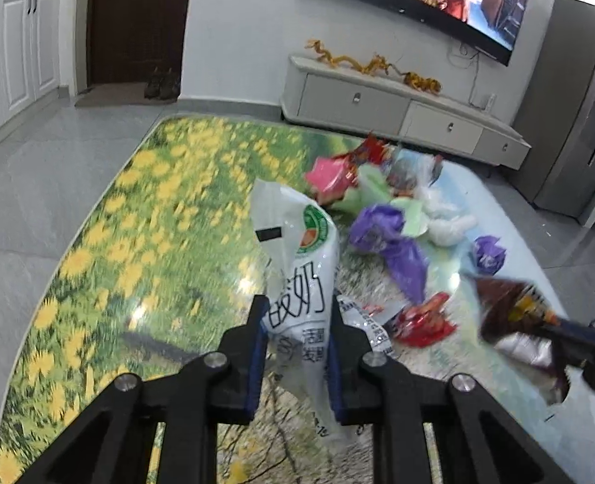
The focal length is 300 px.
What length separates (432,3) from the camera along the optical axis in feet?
3.69

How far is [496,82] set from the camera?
5.067 ft

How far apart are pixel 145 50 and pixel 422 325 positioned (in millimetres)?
2390

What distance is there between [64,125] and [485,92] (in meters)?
2.77

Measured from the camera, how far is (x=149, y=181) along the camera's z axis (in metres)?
0.30

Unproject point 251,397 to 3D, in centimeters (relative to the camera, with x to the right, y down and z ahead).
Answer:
(-1.3, 4.4, 7.4)

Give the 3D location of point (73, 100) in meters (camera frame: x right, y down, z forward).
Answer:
(-1.633, -0.997, 1.515)

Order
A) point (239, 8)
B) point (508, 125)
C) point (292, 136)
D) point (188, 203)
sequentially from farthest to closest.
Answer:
point (508, 125) → point (239, 8) → point (292, 136) → point (188, 203)

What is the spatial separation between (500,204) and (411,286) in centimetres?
178.1

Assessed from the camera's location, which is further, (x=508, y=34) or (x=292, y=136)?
(x=508, y=34)

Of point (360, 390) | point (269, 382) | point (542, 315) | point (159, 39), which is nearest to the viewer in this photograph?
point (360, 390)

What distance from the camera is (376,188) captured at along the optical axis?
275 mm

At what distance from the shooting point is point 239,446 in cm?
14.4

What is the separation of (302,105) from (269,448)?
1.42 meters

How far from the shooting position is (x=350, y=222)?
1.028ft

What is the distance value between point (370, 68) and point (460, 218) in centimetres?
141.5

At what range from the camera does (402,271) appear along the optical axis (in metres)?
0.25

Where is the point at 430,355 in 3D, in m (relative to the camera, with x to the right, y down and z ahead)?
(0.107, 0.093, 0.211)

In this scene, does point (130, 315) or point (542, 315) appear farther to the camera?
point (130, 315)

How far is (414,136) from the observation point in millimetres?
1527

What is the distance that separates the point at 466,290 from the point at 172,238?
295mm

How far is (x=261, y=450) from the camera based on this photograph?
14.5 centimetres
